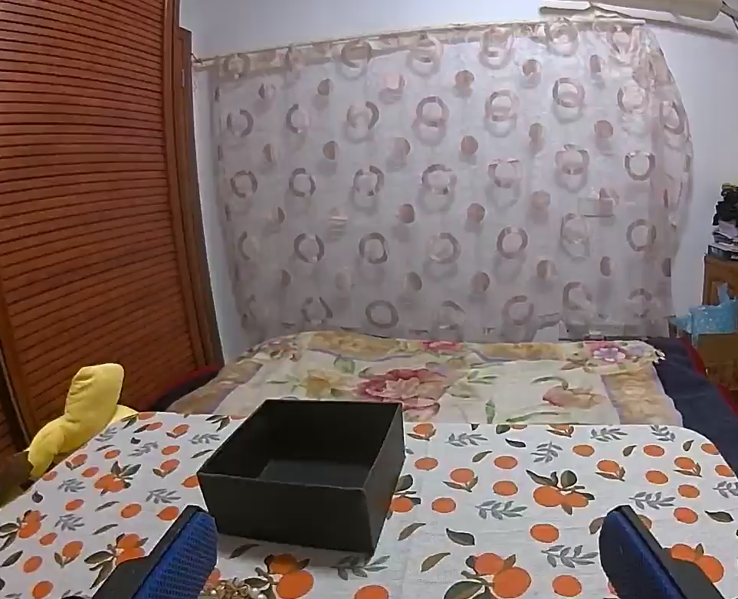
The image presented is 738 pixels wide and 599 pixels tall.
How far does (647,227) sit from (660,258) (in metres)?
0.159

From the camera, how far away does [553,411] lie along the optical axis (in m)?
1.038

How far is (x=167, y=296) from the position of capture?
132.6 centimetres

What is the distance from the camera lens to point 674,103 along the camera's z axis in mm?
1752

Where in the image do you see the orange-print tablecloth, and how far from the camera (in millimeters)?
[563,554], 259 millimeters

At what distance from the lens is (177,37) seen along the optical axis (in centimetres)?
129.8

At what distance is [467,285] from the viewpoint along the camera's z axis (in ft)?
7.218

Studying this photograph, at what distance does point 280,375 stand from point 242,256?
1.253 meters

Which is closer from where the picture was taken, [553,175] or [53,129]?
[53,129]

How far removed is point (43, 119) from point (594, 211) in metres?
2.093

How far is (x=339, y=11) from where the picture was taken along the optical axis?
2073mm

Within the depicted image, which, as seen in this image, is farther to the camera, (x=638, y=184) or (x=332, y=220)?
(x=332, y=220)

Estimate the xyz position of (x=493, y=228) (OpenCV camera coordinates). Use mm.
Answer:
(564, -338, 2120)

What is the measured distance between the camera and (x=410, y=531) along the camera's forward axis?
30.7 centimetres

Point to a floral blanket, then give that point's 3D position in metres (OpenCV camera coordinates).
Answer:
[449,374], at (0.229, 0.211, 1.321)

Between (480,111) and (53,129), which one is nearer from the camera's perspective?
(53,129)

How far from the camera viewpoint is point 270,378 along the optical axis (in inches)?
50.92

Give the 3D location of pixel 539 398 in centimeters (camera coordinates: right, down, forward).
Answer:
(42.9, 24.2, 111.2)

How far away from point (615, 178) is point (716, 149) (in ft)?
1.925
